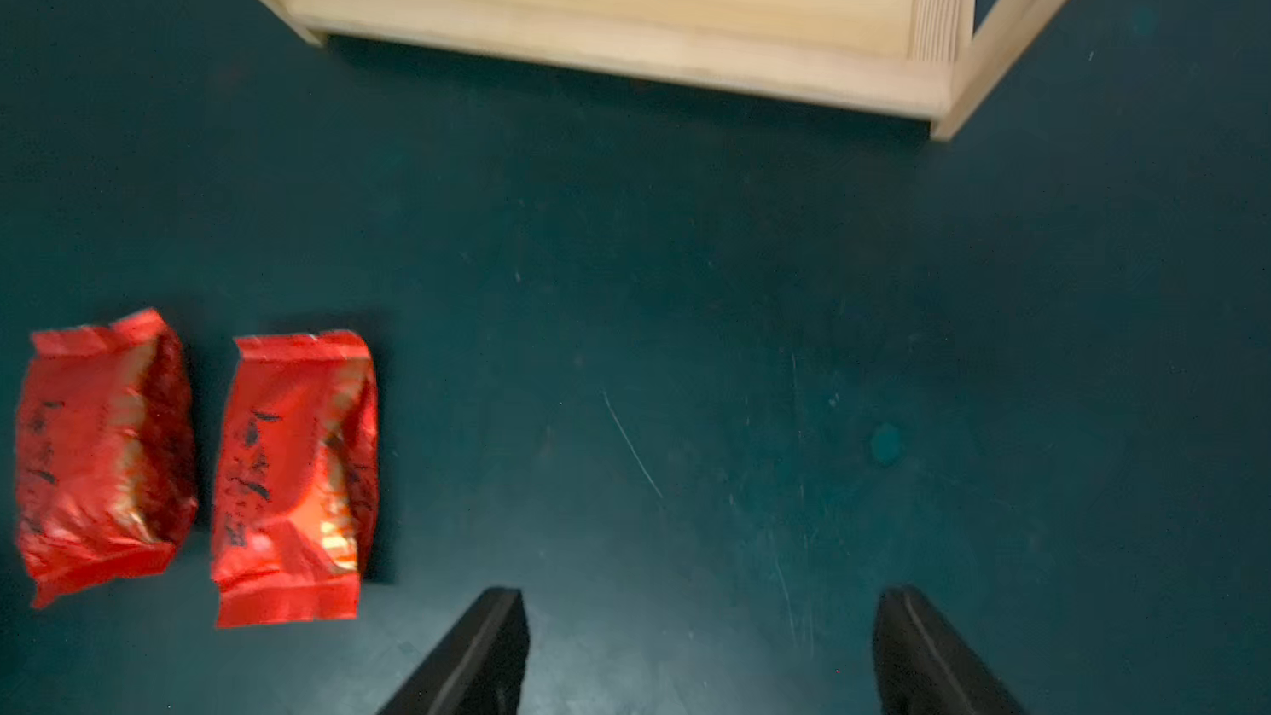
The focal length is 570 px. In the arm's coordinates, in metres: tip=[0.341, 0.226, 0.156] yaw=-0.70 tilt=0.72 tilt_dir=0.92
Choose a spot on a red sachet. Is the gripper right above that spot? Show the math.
Red sachet: pixel (295, 496)
Going straight down, the gripper lands at: (703, 527)
Offset right in the image ≈ -0.159 m
Offset up in the image ≈ 0.010 m
Image right, in the arm's axes = (cos(yaw), sin(yaw)) = (cos(-0.70), sin(-0.70)) = (0.765, -0.644)
Image up, in the arm's axes = (-sin(yaw), cos(yaw)) = (0.644, 0.765)
Move = offset right × image right + offset up × image up = -0.159 × (0.765, -0.644) + 0.010 × (0.644, 0.765) = (-0.115, 0.110) m
New position = tip + move = (0.341, 0.226) + (-0.115, 0.110) = (0.226, 0.336) m
Distance to move = √((-0.115)² + 0.110²) = 0.159 m
Lined up (within 0.02 m)? 0.159 ≥ 0.02, so no
